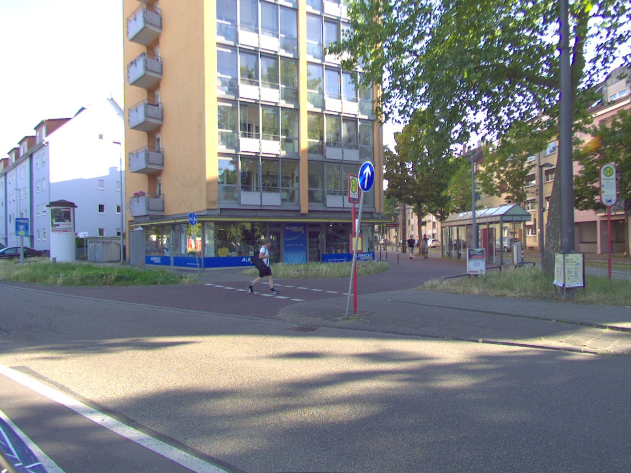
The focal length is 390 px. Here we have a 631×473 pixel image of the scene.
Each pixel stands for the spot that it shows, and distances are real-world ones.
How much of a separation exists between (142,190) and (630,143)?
33731mm

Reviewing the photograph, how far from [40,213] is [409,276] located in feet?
151

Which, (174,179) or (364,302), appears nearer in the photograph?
(364,302)

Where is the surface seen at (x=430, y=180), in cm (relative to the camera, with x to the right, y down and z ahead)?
(890, -418, 3037)

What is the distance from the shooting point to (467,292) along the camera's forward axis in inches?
471

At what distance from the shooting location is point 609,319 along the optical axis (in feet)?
25.2

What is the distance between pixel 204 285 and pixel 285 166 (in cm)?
1048

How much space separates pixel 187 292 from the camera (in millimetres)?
13044

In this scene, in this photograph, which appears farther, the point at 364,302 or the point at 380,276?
the point at 380,276

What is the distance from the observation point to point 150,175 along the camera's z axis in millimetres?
25450

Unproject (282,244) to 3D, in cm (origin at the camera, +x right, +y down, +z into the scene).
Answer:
(-188, 45, 2287)

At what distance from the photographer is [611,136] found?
91.7 feet

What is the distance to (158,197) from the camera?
85.8ft

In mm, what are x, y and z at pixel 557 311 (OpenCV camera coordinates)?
(5276, 1588, 8633)

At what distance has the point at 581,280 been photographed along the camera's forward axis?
33.9ft

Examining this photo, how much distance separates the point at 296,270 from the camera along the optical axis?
1785 centimetres

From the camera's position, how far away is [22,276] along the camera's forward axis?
56.4 feet

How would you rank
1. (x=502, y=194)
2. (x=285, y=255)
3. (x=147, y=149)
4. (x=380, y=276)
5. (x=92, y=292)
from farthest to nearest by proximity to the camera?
(x=502, y=194) > (x=147, y=149) > (x=285, y=255) > (x=380, y=276) > (x=92, y=292)

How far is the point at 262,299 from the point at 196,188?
1189 cm

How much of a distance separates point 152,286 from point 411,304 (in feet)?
31.8

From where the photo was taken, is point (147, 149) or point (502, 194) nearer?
point (147, 149)

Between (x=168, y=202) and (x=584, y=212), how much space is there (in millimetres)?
35817

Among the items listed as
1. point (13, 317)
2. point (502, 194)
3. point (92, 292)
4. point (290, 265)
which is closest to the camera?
point (13, 317)
